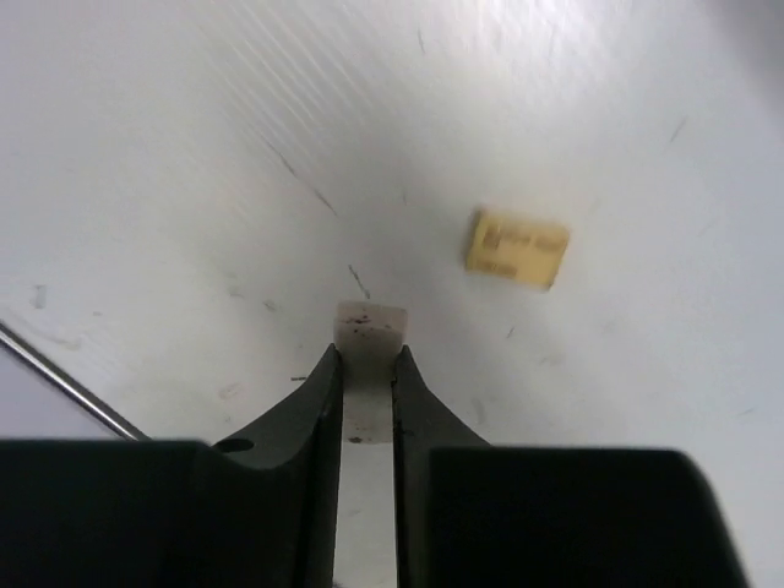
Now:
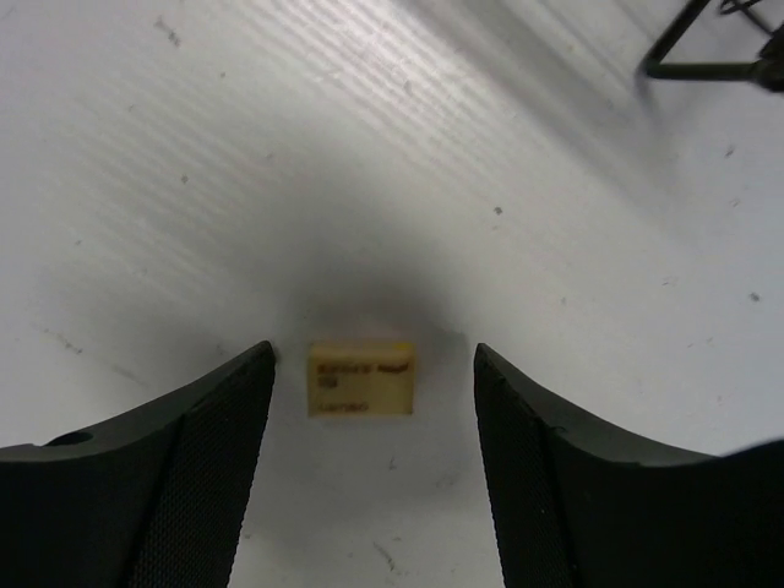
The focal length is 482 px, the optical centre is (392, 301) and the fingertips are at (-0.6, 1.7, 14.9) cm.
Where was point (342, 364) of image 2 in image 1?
[507, 231]
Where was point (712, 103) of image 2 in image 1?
out of view
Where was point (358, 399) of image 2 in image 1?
[510, 264]
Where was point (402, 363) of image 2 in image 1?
[555, 244]
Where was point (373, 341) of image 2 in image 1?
[537, 220]
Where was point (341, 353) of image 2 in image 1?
[509, 222]
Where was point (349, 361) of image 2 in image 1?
[514, 231]
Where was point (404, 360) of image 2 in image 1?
[558, 242]
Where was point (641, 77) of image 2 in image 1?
out of view
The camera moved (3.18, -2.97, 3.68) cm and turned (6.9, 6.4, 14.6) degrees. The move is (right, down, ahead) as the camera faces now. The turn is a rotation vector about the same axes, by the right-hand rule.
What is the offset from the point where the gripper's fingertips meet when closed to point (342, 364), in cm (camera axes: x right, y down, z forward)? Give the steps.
Same point in image 1: (507, 231)
Lens distortion: small
With the camera's turn undone = (507, 231) rotated by (-6.9, -6.4, -14.6) degrees = (437, 271)
Parallax in x = 437 − 342 = 95 px
Pixels from centre = 437 − 392 = 45 px
Depth = (focal length × move right − pixels from centre × move ahead) / parallax = (482 × 3.18 − 45 × 3.68) / 95 = (1532.76 − 165.6) / 95 = 1367.16 / 95 = 14.4 cm
Right of the camera = (x − centre x) × depth / focal length = (342 − 392) × 14.4 / 482 = -1.5 cm
Down from the camera = (y − centre y) × depth / focal length = (364 − 301) × 14.4 / 482 = 1.9 cm
Offset = (right, down, depth) − fingertips = (-1.5, 1.9, 14.4) − (-0.6, 1.7, 14.9) = (-0.9, 0.2, -0.5) cm
Would the fingertips close on that exact spot? yes
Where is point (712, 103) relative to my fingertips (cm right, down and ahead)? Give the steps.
Same point in image 1: out of view, so can't triangulate
Estimated depth ≈ 14.1 cm
Right of the camera ≈ 9.5 cm
Down from the camera ≈ -5.9 cm
Offset = (right, down, depth) − fingertips = (9.5, -5.9, 14.1) − (-0.6, 1.7, 14.9) = (10.1, -7.6, -0.8) cm
Would the fingertips close on that exact spot? no
